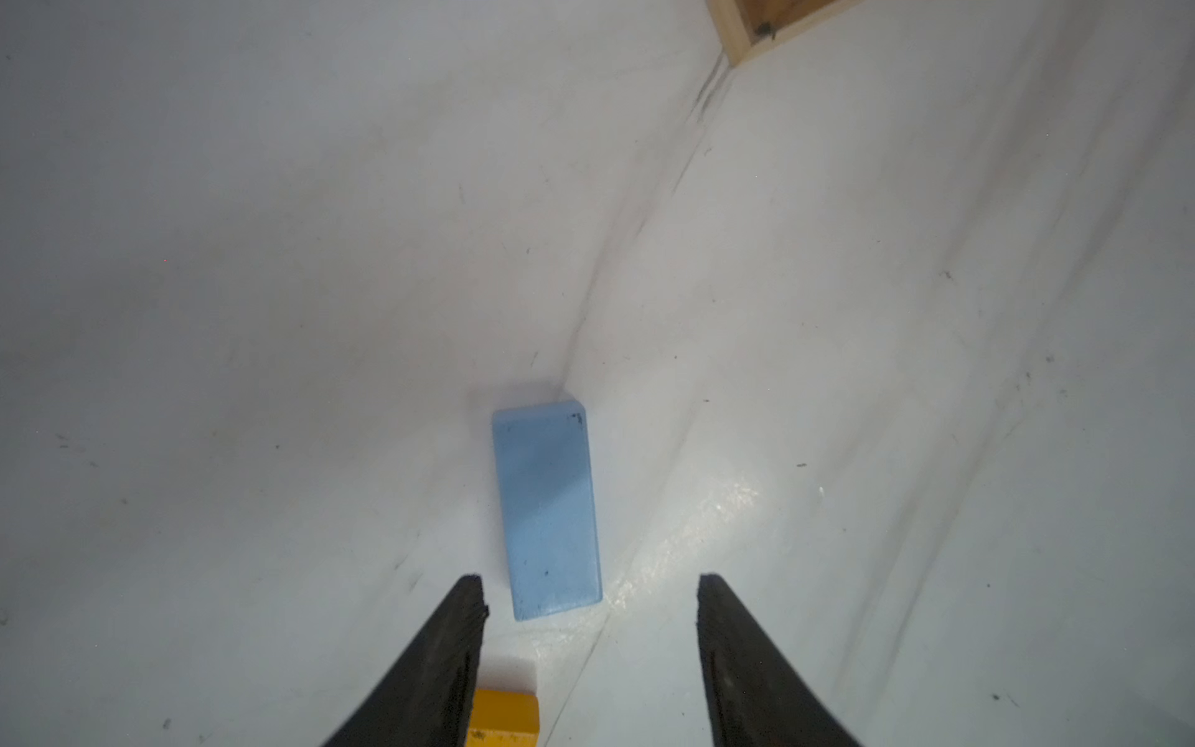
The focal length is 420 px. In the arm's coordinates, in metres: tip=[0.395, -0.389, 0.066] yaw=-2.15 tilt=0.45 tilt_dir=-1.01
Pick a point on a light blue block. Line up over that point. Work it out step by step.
Light blue block: pixel (548, 512)
Spot straight below the gripper: (570, 531)
Gap right in the image ≈ -0.007 m
Gap up in the image ≈ 0.006 m
Image right, in the arm's axes = (cos(yaw), sin(yaw)) = (cos(-2.15), sin(-2.15)) = (-0.547, -0.837)
Image up, in the arm's axes = (-sin(yaw), cos(yaw)) = (0.837, -0.547)
Move = gap right × image right + gap up × image up = -0.007 × (-0.547, -0.837) + 0.006 × (0.837, -0.547) = (0.009, 0.003) m
New position = tip + move = (0.395, -0.389) + (0.009, 0.003) = (0.404, -0.386) m
Distance to move = √(0.009² + 0.003²) = 0.009 m
Lined up before the move (within 0.02 m)? 0.009 < 0.02, so yes
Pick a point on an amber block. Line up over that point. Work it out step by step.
Amber block: pixel (503, 718)
Spot straight below the gripper: (570, 531)
Gap right in the image ≈ -0.021 m
Gap up in the image ≈ -0.059 m
Image right, in the arm's axes = (cos(yaw), sin(yaw)) = (cos(-2.15), sin(-2.15)) = (-0.547, -0.837)
Image up, in the arm's axes = (-sin(yaw), cos(yaw)) = (0.837, -0.547)
Move = gap right × image right + gap up × image up = -0.021 × (-0.547, -0.837) + (-0.059) × (0.837, -0.547) = (-0.038, 0.050) m
New position = tip + move = (0.395, -0.389) + (-0.038, 0.050) = (0.357, -0.339) m
Distance to move = √((-0.038)² + 0.050²) = 0.063 m
Lined up before the move (within 0.02 m)? 0.063 ≥ 0.02, so no
